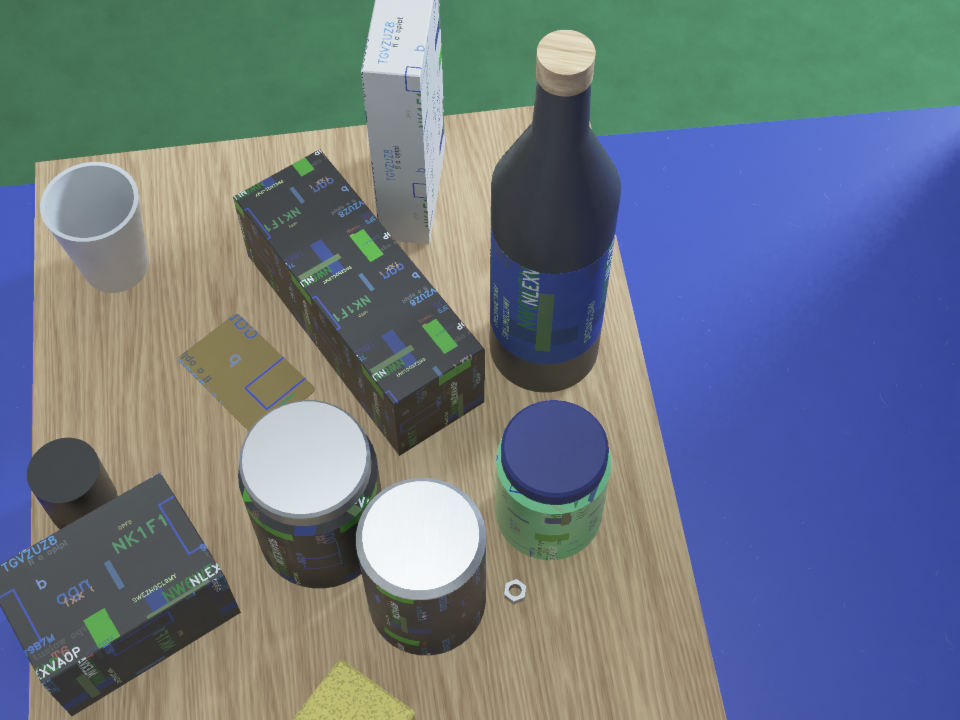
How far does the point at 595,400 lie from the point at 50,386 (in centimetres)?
37.4

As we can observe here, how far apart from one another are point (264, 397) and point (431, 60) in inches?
9.95

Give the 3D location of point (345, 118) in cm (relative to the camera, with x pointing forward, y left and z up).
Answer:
(187.9, 17.8, 31.9)

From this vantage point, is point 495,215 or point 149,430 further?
point 149,430

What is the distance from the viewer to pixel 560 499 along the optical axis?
0.829m

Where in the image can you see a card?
[244, 371]

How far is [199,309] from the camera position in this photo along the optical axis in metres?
1.005

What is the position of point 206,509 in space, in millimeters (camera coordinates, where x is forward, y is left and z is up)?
(930, 179, -98)

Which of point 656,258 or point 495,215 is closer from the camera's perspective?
point 495,215

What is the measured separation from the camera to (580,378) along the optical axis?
97.2cm

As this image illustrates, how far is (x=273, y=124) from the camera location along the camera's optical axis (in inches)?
73.81

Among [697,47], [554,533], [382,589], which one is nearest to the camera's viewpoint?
[382,589]

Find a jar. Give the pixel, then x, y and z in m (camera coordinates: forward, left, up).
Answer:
[551, 479], at (0.830, -0.042, -0.070)

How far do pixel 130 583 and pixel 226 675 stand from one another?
90 mm

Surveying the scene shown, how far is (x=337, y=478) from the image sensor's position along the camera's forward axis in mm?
817

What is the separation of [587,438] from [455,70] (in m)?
1.166

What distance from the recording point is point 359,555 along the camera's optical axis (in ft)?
2.627

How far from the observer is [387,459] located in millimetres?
947

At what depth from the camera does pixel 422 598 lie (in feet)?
2.587
